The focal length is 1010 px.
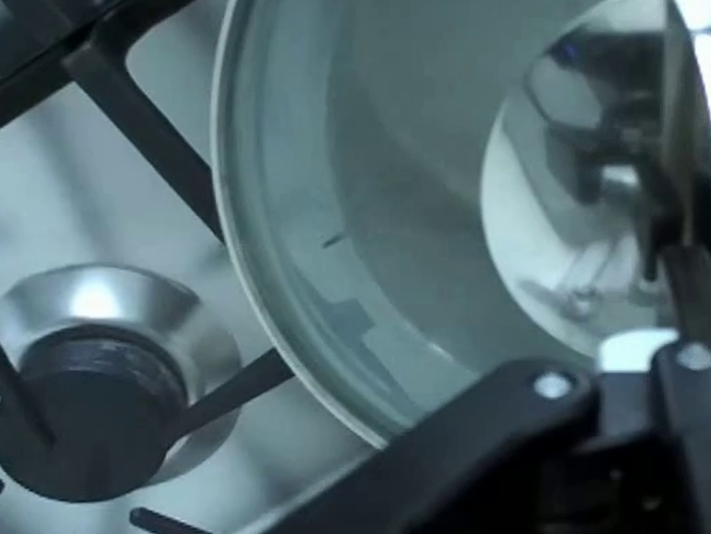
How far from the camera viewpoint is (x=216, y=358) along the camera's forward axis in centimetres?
46.3

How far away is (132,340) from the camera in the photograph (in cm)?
44.4

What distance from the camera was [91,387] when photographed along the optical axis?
0.42m

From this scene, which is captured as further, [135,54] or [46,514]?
[46,514]

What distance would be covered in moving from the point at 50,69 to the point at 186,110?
59mm

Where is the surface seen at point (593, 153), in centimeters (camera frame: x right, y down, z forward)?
(4.5, -2.2, 18.9)

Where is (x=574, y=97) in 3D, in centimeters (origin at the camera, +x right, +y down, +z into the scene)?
(4.1, -3.3, 18.8)

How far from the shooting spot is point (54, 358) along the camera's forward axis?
1.404ft

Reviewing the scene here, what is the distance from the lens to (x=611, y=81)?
183mm

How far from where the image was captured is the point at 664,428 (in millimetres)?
107

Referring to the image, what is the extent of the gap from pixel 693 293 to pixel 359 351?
0.09 meters

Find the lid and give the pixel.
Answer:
[433,124]

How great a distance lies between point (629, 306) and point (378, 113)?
63mm

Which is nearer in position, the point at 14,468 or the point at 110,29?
the point at 110,29

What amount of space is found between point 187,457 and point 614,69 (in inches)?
13.32

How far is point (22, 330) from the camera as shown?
444 millimetres

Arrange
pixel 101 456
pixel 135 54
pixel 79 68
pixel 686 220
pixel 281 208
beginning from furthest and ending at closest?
pixel 101 456
pixel 135 54
pixel 79 68
pixel 281 208
pixel 686 220

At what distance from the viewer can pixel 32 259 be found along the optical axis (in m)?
0.45
